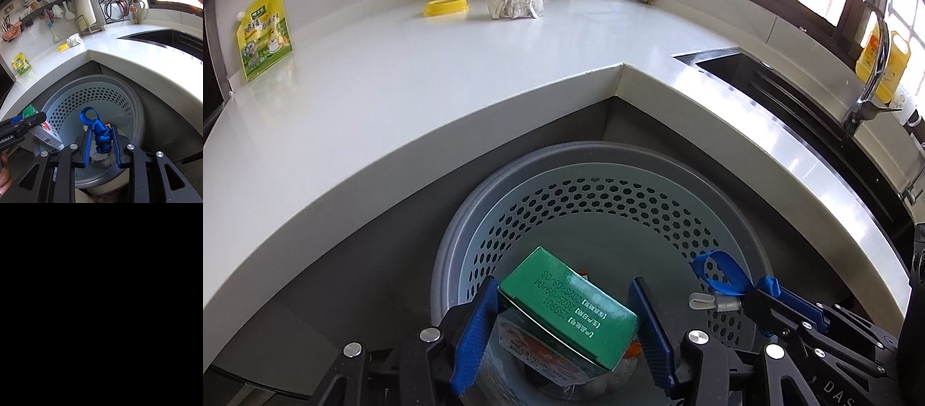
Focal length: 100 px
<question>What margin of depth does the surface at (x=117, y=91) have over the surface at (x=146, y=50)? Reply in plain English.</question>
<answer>The extra depth of the surface at (x=117, y=91) over the surface at (x=146, y=50) is 0.087 m.</answer>
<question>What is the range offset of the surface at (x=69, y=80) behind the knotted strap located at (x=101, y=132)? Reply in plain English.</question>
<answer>The extra depth of the surface at (x=69, y=80) over the knotted strap located at (x=101, y=132) is 0.169 m.</answer>
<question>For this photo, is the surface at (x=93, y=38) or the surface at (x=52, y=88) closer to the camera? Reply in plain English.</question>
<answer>The surface at (x=93, y=38) and the surface at (x=52, y=88) differ in depth, and the closer of them is the surface at (x=52, y=88).</answer>
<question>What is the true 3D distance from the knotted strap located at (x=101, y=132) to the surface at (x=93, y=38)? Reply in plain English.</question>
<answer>The knotted strap located at (x=101, y=132) and the surface at (x=93, y=38) sit about 0.412 m from each other.</answer>
